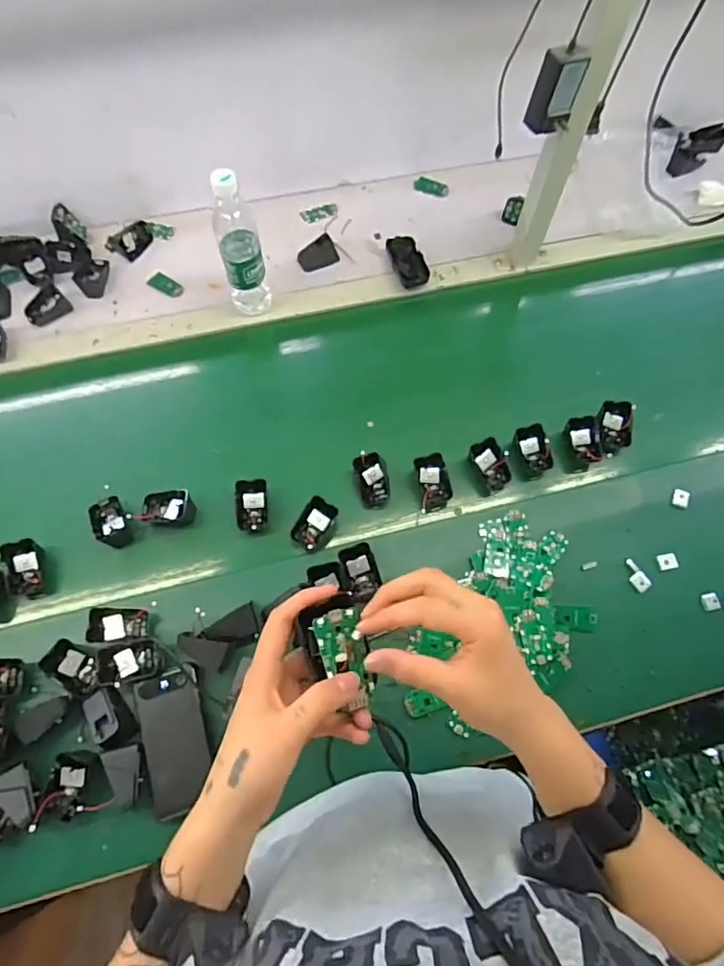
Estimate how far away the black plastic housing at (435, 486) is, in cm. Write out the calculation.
Opposite edges: (428, 455), (439, 510)
Real size ~ 7.9 cm
Apparent size = sqrt((439 - 428)**2 + (510 - 455)**2) = 56 px
Focal length ~ 540 px
Depth = focal length * real size / apparent size = 540 * 7.9 / 56 = 76.2 cm
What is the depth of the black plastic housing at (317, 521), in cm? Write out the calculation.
Opposite edges: (329, 503), (301, 548)
Real size ~ 7.1 cm
Apparent size = sqrt((329 - 301)**2 + (548 - 503)**2) = 53 px
Depth = focal length * real size / apparent size = 540 * 7.1 / 53 = 72.3 cm
